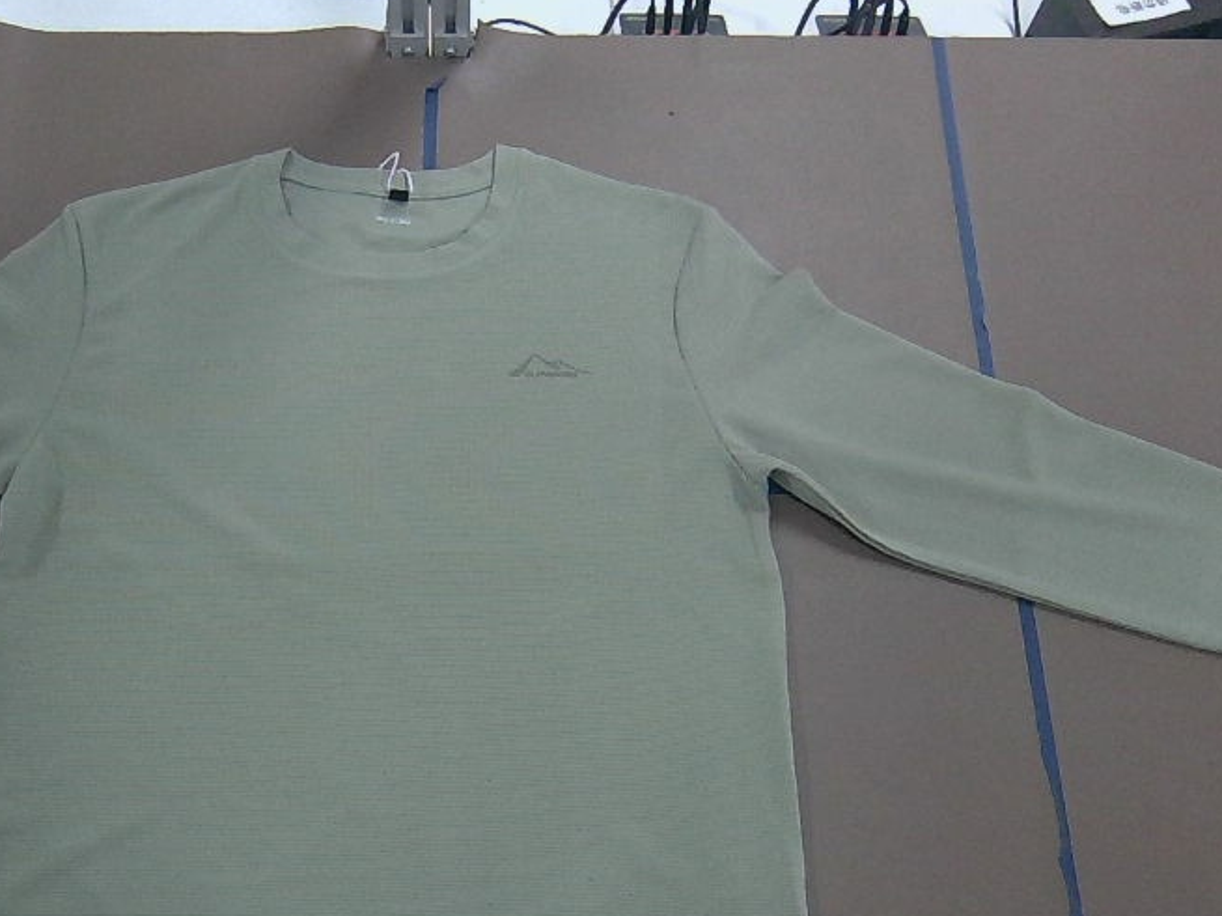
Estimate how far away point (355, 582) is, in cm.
87.1
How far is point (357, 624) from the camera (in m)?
0.858
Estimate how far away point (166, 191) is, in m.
0.981
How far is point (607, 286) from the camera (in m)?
0.956
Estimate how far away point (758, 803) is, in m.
0.820
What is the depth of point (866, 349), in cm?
94.1
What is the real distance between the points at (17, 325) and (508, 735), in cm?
46.3
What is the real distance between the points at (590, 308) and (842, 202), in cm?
21.9
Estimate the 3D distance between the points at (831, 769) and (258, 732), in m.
0.366
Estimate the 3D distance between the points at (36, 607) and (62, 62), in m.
0.467
